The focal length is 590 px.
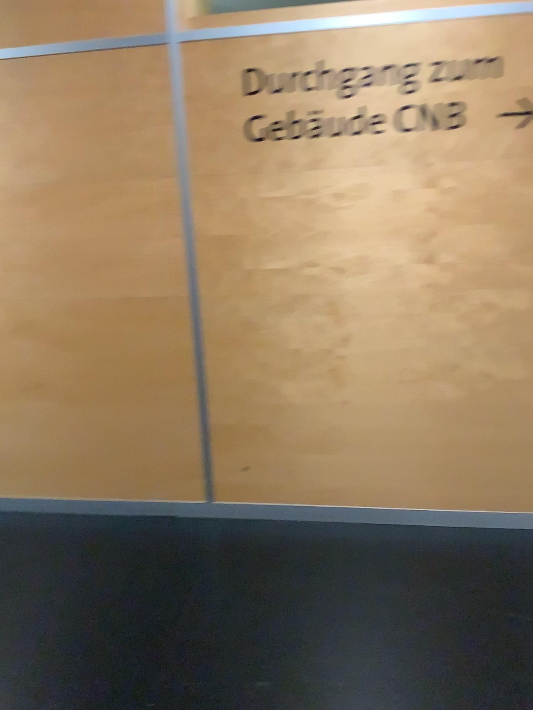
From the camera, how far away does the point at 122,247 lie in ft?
8.31

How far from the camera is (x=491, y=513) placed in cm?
263

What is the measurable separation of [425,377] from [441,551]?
0.73m

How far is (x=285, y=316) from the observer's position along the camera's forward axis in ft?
8.27

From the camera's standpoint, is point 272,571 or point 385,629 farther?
point 272,571

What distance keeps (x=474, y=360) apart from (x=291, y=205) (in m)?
1.00

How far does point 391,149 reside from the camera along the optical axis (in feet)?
7.53

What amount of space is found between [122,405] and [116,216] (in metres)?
0.86

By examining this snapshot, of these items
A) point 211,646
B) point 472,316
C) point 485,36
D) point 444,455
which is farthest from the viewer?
point 444,455

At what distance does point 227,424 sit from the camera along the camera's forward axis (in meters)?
2.68

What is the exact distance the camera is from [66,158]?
2.47m

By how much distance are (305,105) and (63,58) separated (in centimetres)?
99

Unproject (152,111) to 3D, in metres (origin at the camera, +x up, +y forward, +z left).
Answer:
(0.95, 2.37, 0.45)

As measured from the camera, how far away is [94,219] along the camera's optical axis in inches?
99.1

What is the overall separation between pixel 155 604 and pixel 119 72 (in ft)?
6.82

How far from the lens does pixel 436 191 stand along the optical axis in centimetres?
231

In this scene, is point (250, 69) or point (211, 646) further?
point (250, 69)

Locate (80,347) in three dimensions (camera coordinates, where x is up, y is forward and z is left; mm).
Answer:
(2, 2678, 842)

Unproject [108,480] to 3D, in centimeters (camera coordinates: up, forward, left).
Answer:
(-64, 284, 76)

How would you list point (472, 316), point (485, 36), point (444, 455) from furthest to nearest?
point (444, 455), point (472, 316), point (485, 36)

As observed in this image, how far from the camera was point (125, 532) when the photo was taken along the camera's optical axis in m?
2.70

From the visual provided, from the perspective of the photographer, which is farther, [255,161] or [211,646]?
[255,161]

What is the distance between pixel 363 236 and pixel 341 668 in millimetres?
1574
